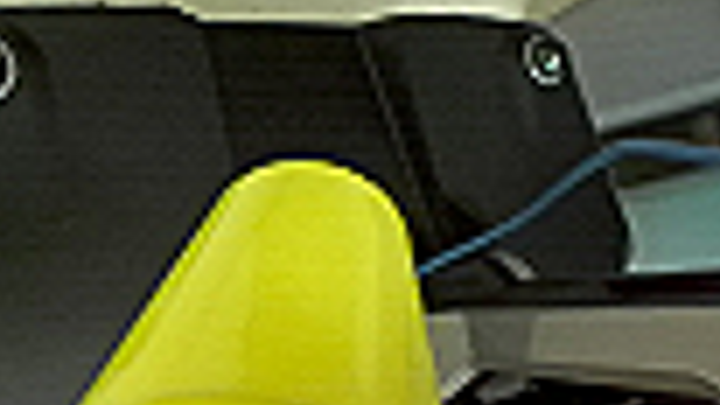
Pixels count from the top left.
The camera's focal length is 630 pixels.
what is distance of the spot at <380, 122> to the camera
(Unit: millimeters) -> 613
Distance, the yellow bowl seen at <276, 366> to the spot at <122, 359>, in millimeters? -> 38
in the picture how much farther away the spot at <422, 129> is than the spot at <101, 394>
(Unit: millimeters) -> 462
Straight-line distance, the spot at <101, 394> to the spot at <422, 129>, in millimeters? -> 488
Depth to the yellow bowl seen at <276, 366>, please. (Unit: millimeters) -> 129
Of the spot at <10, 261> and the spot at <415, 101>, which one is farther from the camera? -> spot at <415, 101>
